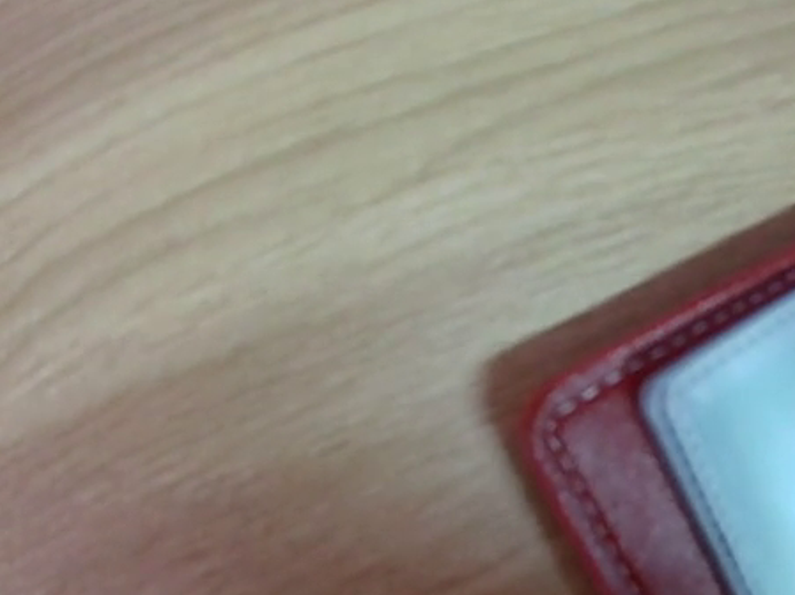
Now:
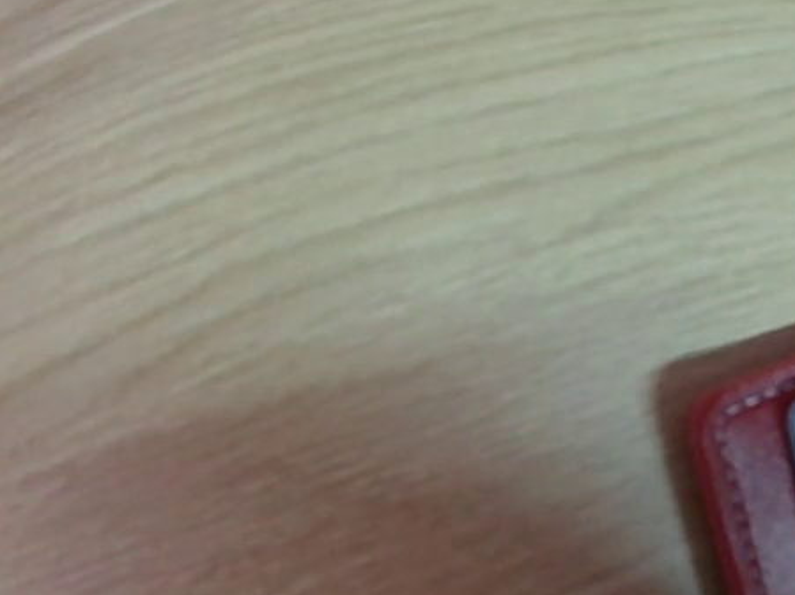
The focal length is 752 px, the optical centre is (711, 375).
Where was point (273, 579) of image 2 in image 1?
[117, 593]
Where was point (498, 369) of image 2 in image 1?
[321, 349]
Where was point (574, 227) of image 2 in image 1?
[400, 179]
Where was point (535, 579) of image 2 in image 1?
[386, 586]
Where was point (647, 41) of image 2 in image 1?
out of view
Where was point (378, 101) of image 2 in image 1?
[187, 66]
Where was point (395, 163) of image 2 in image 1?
[204, 130]
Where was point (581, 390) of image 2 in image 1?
[418, 367]
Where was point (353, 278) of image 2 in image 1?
[164, 262]
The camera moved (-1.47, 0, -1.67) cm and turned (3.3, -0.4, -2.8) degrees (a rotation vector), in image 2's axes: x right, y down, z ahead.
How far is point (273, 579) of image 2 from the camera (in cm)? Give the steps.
Match in image 1: (117, 593)
Lens distortion: too large to triangulate
Estimated depth ≈ 7.4 cm
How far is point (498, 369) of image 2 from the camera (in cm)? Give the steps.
Match in image 1: (321, 349)
Lens distortion: too large to triangulate
Estimated depth ≈ 8.7 cm
